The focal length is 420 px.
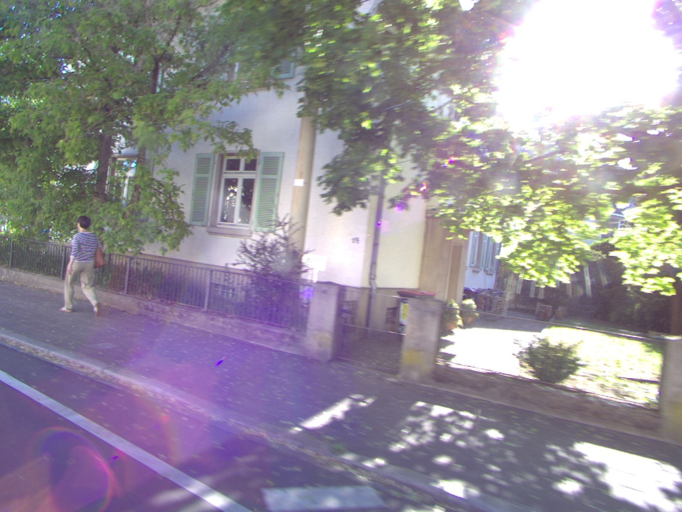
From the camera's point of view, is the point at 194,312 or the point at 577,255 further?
the point at 194,312

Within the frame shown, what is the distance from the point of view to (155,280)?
30.5 ft

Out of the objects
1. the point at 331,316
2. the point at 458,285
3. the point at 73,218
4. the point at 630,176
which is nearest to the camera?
the point at 630,176

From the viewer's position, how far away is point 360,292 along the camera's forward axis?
8.19m

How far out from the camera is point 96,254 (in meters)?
7.43

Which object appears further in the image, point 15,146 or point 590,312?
point 590,312

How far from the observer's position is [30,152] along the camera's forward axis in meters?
7.73

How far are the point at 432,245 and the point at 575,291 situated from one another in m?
13.6

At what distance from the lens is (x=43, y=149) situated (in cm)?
782

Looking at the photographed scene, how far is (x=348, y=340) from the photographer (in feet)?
26.0

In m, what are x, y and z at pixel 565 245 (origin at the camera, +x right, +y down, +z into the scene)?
(3.64, -0.16, 6.92)

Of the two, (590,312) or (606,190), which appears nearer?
(606,190)

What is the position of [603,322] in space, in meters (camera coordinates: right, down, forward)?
(11.97, 2.94, 19.39)

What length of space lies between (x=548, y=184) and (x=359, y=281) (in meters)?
4.35

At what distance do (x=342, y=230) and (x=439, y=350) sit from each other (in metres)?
3.63

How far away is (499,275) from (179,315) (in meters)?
22.8

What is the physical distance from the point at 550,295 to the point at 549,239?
1784cm

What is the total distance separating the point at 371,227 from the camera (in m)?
8.41

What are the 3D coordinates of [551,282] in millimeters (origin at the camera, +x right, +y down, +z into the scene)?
(4157, 498, 8377)

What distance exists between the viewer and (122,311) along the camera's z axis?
8.15 m

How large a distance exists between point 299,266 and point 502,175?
135 inches

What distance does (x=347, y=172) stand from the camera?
4.94 m

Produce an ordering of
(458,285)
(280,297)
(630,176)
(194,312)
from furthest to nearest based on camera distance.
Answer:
(458,285), (194,312), (280,297), (630,176)
